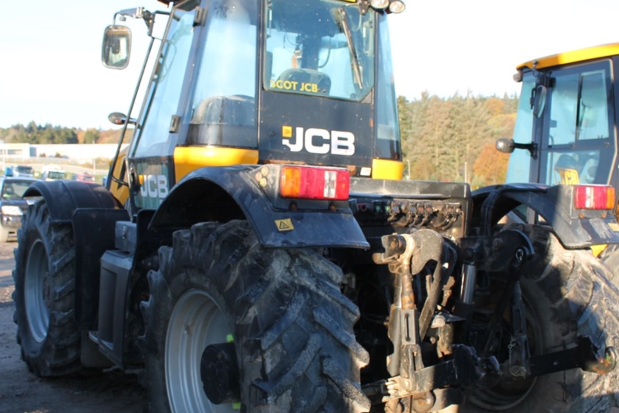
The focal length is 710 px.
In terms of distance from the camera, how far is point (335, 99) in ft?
14.4

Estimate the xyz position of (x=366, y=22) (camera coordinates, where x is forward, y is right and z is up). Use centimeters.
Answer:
(459, 37, 119)

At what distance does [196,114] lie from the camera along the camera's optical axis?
13.6 feet

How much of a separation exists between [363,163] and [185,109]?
3.79ft

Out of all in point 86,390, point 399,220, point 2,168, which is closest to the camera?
point 399,220

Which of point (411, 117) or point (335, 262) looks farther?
point (411, 117)

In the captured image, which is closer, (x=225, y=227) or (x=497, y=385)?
(x=225, y=227)

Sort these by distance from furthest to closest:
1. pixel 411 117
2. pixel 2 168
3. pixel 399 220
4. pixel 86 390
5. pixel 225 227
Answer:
pixel 2 168
pixel 411 117
pixel 86 390
pixel 399 220
pixel 225 227

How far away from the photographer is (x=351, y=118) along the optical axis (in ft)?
14.6

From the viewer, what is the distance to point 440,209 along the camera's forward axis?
3952 millimetres

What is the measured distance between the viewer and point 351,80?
4481 millimetres

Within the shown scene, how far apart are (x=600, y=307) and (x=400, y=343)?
47.2 inches

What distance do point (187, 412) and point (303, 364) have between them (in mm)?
1113

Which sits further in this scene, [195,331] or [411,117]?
[411,117]

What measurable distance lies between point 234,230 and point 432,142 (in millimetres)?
32925

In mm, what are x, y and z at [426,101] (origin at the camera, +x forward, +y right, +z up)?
(43367, 7142, 6405)

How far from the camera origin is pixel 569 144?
6.86 m

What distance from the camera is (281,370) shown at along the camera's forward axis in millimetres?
2756

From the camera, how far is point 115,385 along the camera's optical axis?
5.37 m

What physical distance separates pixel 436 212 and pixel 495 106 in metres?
57.7

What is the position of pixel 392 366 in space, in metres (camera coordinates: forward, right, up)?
(3.24, 0.38, -0.73)

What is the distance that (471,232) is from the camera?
4.11m

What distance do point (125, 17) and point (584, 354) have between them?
11.8 ft
